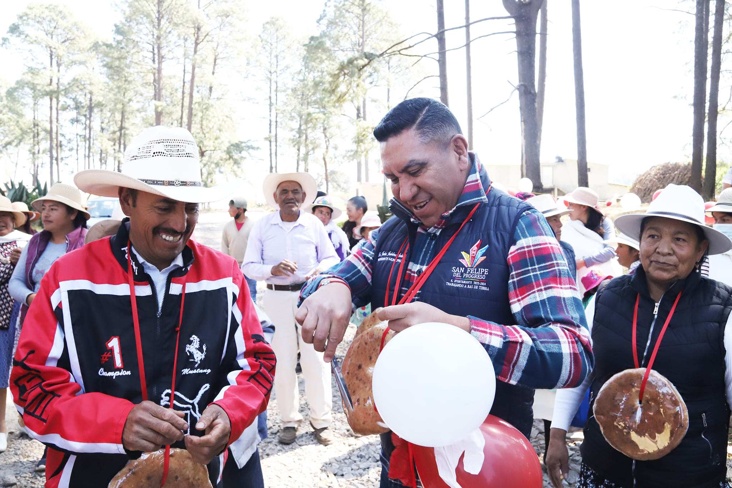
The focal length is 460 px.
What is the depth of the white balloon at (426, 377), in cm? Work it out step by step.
Opposite edges: (433, 322), (433, 447)
True span ≈ 30.3 cm
Span in the image = 447 - 322 = 125 px
Depth = focal length * true span / span in the image = 460 * 30.3 / 125 = 111.5 cm
